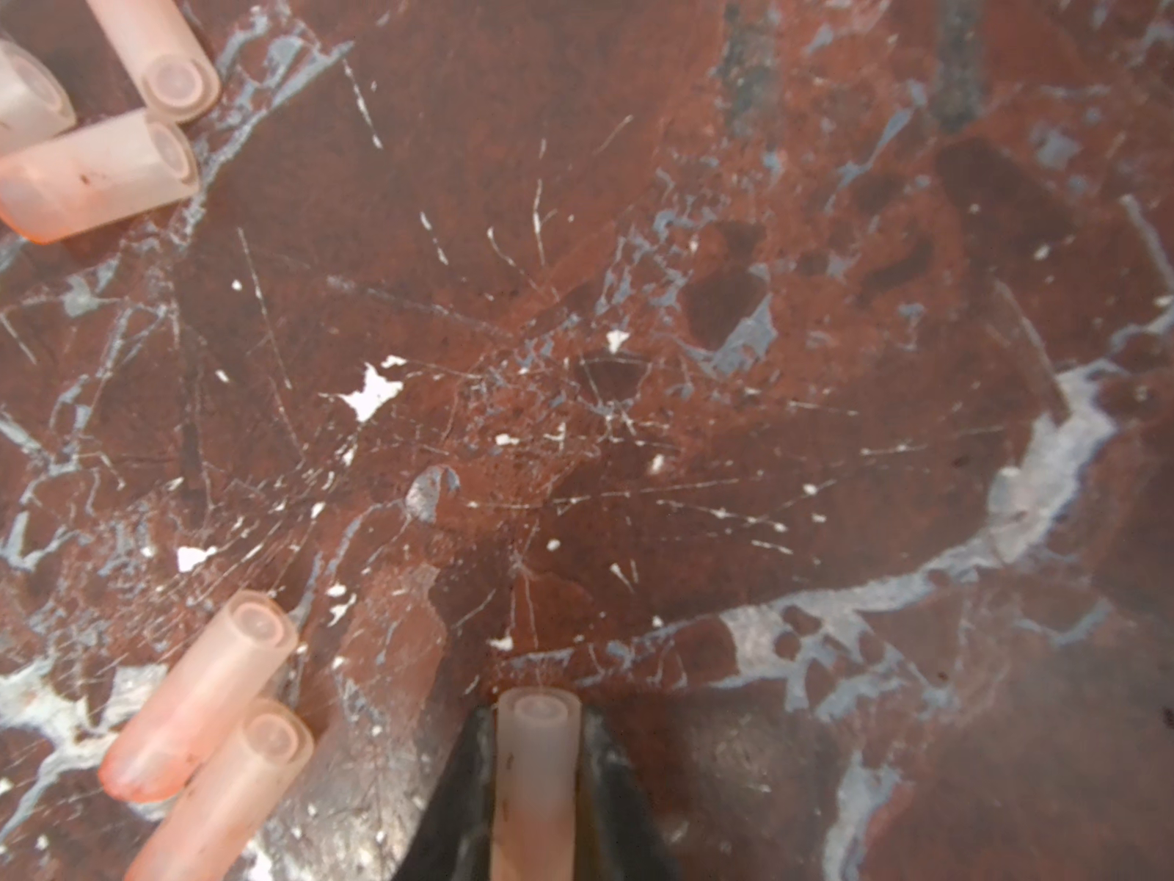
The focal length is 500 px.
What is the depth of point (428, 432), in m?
0.103
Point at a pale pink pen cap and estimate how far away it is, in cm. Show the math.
Position in the image: (177, 729)
Edges: (166, 678), (230, 730)
Span in pixels = sqrt((230 - 166)^2 + (730 - 678)^2) = 82 px
True span: about 1.6 cm
Depth = focal length * true span / span in pixels = 500 * 1.6 / 82 = 9.8 cm
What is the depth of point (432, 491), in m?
0.102
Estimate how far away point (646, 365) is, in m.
0.101
